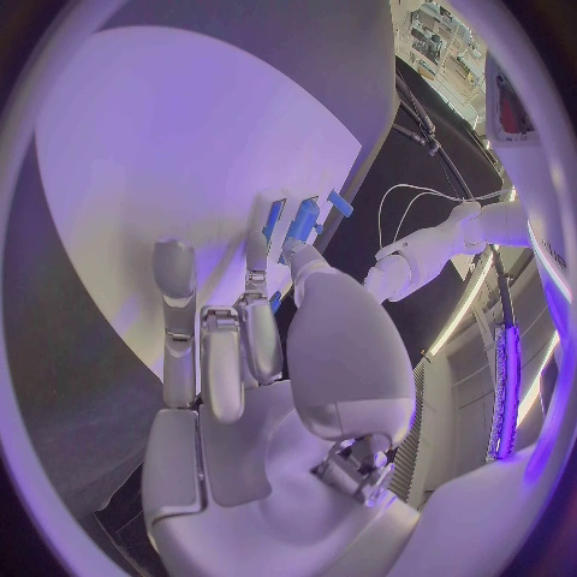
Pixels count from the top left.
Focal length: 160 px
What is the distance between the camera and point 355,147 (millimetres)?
221 mm

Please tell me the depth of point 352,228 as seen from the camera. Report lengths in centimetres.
73.0 cm

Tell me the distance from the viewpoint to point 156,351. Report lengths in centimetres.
10.1 cm

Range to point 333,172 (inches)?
8.1 in

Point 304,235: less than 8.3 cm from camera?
nope

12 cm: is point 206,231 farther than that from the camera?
nope

